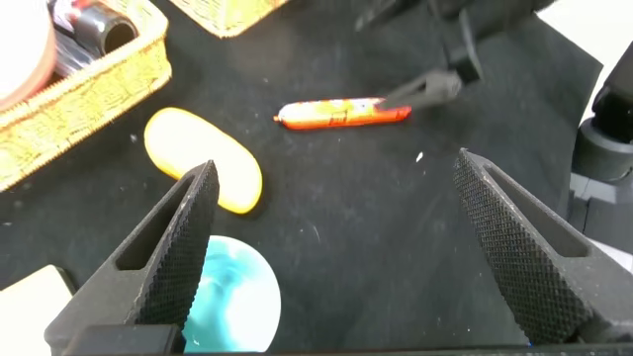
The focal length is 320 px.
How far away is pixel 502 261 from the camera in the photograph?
97mm

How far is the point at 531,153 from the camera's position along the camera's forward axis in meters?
0.444

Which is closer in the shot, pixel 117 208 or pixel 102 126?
pixel 117 208

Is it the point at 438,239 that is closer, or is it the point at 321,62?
the point at 438,239

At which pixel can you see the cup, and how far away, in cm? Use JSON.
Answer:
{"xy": [232, 302], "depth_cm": 26.3}

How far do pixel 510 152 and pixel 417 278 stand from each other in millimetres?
242

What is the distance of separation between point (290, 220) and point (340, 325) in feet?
0.344

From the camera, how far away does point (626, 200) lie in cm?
47.9

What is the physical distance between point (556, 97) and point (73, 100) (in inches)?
25.60

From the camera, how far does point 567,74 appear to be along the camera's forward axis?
55.2 cm

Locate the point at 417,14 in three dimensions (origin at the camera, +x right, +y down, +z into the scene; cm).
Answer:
(17.3, -26.2, 51.3)

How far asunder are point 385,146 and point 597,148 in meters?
0.341

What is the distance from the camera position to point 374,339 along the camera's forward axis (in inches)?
11.14

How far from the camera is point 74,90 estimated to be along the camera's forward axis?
0.827 ft

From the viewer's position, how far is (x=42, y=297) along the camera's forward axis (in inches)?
8.80

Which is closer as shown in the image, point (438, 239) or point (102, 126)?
point (102, 126)

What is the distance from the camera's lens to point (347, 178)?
0.348m

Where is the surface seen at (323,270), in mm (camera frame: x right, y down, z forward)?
(12, 87, 298)
